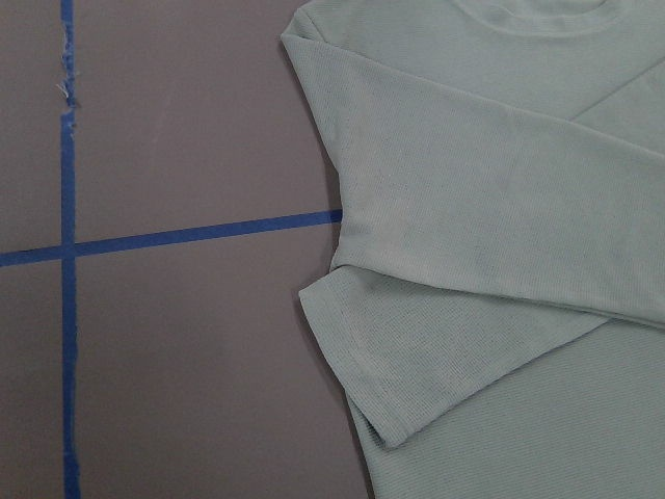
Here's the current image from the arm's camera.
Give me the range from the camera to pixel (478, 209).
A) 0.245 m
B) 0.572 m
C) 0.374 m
C
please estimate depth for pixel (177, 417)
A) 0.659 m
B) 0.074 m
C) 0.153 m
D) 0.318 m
D
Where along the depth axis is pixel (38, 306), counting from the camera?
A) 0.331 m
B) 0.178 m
A
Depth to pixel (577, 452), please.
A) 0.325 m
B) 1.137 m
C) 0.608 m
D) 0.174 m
A
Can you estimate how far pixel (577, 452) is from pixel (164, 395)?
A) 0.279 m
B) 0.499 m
A
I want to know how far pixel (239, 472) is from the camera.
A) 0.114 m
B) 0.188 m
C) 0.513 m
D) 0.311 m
D
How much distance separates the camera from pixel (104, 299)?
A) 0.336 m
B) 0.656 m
A
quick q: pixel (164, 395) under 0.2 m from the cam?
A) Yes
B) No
B
